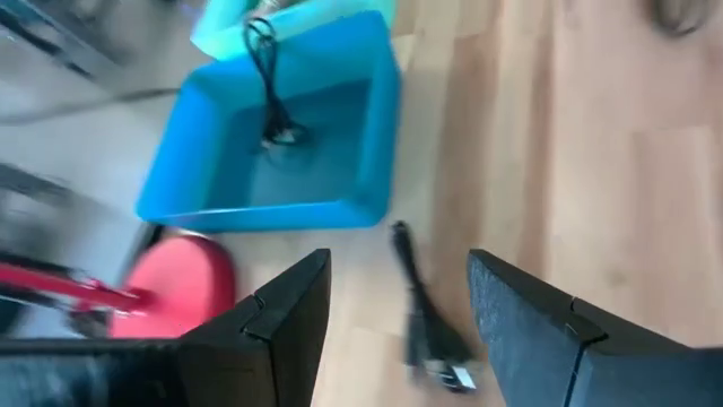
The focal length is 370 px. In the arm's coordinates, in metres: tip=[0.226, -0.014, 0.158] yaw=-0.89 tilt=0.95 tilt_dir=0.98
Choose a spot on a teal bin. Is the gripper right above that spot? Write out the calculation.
Teal bin: at (217, 39)
Where the gripper would land: (476, 354)
Gap right in the image ≈ -0.238 m
Gap up in the image ≈ 0.361 m
Image right, in the arm's axes = (cos(yaw), sin(yaw)) = (cos(-0.89), sin(-0.89)) = (0.629, -0.777)
Image up, in the arm's axes = (-sin(yaw), cos(yaw)) = (0.777, 0.629)
Move = gap right * image right + gap up * image up = -0.238 * (0.629, -0.777) + 0.361 * (0.777, 0.629) = (0.131, 0.412) m
Target = tip + move = (0.226, -0.014) + (0.131, 0.412) = (0.357, 0.398) m
Length of the move = sqrt(0.131^2 + 0.412^2) = 0.432 m
Lined up (within 0.02 m)? 0.432 >= 0.02, so no
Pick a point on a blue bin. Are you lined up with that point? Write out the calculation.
Blue bin: at (227, 185)
Where the gripper would land: (476, 354)
Gap right in the image ≈ -0.250 m
Gap up in the image ≈ 0.198 m
Image right, in the arm's axes = (cos(yaw), sin(yaw)) = (cos(-0.89), sin(-0.89)) = (0.629, -0.777)
Image up, in the arm's axes = (-sin(yaw), cos(yaw)) = (0.777, 0.629)
Move = gap right * image right + gap up * image up = -0.250 * (0.629, -0.777) + 0.198 * (0.777, 0.629) = (-0.003, 0.319) m
Target = tip + move = (0.226, -0.014) + (-0.003, 0.319) = (0.223, 0.305) m
Length of the move = sqrt((-0.003)^2 + 0.319^2) = 0.319 m
Lined up (within 0.02 m)? 0.319 >= 0.02, so no
